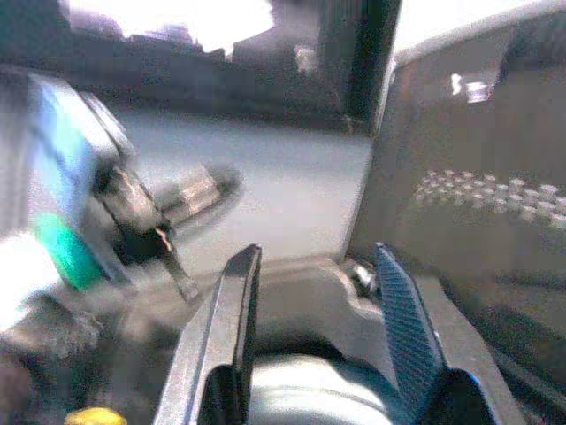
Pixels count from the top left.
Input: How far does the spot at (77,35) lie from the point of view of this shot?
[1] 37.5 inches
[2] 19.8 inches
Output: 2
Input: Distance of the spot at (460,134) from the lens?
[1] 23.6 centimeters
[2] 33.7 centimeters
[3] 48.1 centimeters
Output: 2
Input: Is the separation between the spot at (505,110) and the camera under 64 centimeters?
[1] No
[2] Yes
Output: 2
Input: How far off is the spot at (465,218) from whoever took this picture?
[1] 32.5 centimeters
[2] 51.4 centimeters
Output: 1
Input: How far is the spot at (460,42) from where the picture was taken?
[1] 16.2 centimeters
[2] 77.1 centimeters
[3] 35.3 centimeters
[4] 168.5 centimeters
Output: 3
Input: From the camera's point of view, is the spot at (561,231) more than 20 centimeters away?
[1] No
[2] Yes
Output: 2
